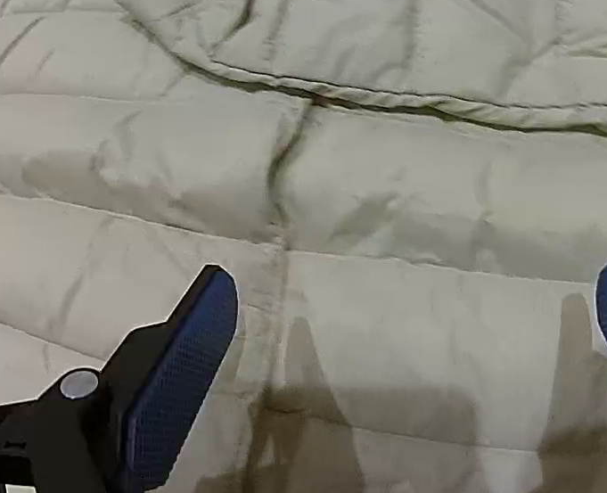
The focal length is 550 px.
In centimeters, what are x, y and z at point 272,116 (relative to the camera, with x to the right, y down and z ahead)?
(-0.9, -3.7, 15.7)

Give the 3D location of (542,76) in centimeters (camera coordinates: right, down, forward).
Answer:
(7.1, -5.0, 14.6)

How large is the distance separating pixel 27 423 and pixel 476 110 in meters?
0.14

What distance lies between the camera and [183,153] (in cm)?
15.8

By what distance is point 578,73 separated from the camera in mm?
144

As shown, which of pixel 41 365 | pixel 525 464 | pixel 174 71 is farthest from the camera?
pixel 174 71

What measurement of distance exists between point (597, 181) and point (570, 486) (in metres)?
0.08

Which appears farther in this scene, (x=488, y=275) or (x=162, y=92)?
(x=162, y=92)

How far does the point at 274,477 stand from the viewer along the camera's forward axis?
13.3cm

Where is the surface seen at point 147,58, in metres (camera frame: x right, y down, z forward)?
(-0.057, -0.062, 0.179)

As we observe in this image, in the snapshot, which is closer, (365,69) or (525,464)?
(525,464)

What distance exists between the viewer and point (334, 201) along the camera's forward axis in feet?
0.48

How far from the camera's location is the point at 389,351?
0.445ft

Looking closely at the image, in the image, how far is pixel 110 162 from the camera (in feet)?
0.54

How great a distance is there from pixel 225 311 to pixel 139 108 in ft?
0.28

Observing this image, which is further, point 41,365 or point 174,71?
point 174,71

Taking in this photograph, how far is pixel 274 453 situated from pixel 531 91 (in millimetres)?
124

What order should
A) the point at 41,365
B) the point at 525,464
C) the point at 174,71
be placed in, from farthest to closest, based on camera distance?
1. the point at 174,71
2. the point at 41,365
3. the point at 525,464

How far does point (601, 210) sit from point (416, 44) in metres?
0.08

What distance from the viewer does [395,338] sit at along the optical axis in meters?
0.14

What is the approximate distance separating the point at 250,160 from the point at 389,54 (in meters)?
0.05

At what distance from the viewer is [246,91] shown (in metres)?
0.16

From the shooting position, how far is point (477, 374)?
12.9 centimetres
